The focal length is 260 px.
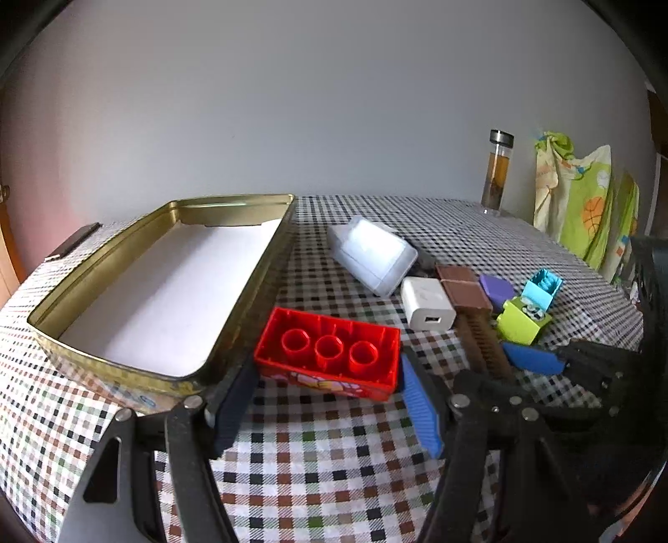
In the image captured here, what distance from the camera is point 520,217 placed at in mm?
621

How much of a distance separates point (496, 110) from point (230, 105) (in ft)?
2.122

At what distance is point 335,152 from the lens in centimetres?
47.1

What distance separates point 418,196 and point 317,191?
0.243 metres

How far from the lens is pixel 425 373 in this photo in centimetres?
8.8

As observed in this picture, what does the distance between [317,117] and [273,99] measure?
9.5 centimetres

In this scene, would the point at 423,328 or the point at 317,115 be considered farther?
the point at 317,115

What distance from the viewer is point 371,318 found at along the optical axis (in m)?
0.198

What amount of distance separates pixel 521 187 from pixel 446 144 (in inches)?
12.83

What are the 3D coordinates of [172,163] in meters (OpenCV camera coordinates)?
(-0.320, -0.250, 0.414)

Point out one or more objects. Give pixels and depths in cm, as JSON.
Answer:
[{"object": "red block", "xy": [328, 355], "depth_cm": 11.3}, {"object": "checked tablecloth", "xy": [326, 472], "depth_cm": 9.9}, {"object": "open gold tin", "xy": [234, 309], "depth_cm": 12.1}]

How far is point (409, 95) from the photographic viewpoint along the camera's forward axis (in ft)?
1.364

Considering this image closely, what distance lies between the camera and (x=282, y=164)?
0.468 metres

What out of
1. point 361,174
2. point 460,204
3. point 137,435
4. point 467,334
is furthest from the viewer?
point 460,204

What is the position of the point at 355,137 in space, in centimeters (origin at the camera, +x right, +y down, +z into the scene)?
(5.9, -30.3, 45.9)

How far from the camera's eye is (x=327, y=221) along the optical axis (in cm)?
37.9

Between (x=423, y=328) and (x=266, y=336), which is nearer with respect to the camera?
(x=266, y=336)

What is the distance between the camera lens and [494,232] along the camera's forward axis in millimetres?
396
